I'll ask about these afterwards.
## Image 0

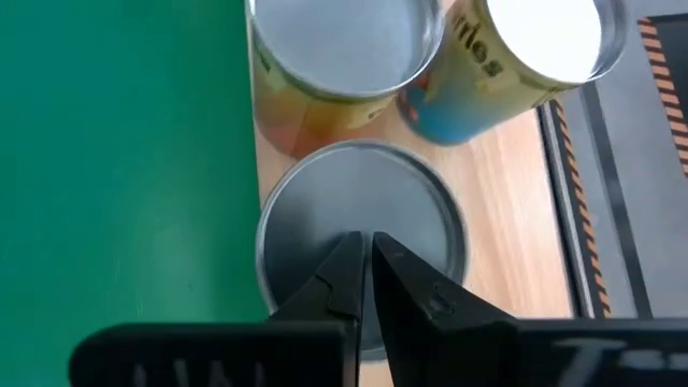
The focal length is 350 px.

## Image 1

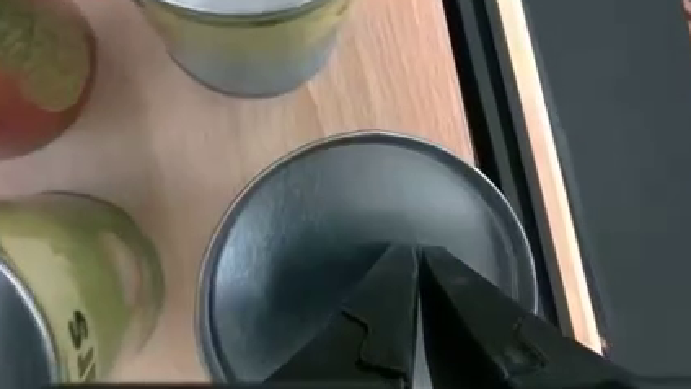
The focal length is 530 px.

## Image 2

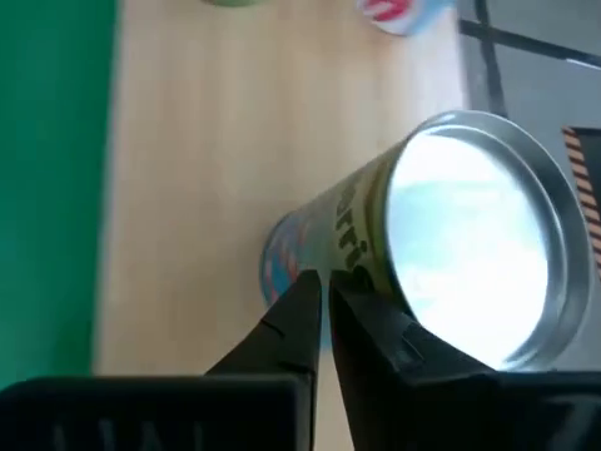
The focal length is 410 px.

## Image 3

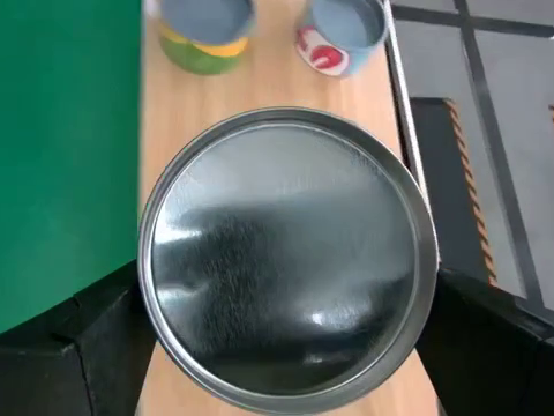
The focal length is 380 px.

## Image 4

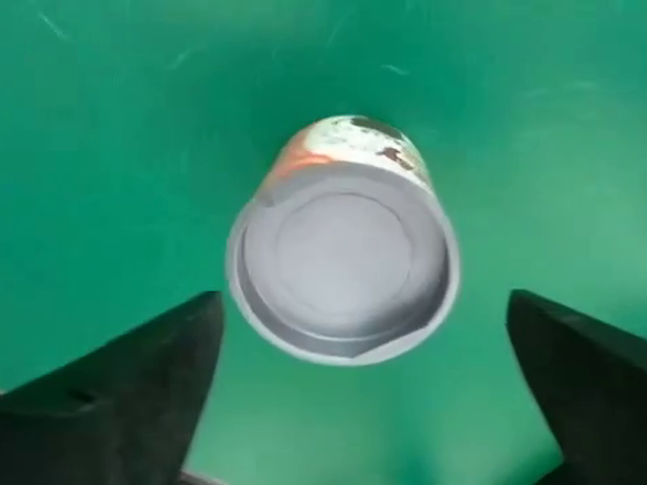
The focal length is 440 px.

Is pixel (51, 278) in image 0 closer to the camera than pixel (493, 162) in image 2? Nope
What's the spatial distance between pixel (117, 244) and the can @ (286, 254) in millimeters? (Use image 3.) 222
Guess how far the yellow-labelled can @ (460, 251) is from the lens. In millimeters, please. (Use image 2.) 108
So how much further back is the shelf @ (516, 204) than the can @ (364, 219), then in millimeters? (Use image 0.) 129
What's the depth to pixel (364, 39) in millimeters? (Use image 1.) 204
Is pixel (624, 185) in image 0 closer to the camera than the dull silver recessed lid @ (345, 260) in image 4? Nope
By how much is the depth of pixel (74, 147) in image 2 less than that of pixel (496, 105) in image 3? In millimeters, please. 1542
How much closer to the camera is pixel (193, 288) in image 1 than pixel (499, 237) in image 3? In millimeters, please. 1369
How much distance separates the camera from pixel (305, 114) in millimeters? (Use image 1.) 202
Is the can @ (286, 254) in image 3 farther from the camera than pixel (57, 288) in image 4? Nope
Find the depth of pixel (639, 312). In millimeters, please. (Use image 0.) 1405
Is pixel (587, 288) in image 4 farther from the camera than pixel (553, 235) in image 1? Nope
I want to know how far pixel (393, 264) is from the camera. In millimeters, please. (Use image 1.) 95
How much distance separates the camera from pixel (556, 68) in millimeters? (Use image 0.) 138
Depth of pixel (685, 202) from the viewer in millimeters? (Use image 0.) 1523
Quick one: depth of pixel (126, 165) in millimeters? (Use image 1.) 194
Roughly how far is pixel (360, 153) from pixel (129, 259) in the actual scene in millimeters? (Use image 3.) 229
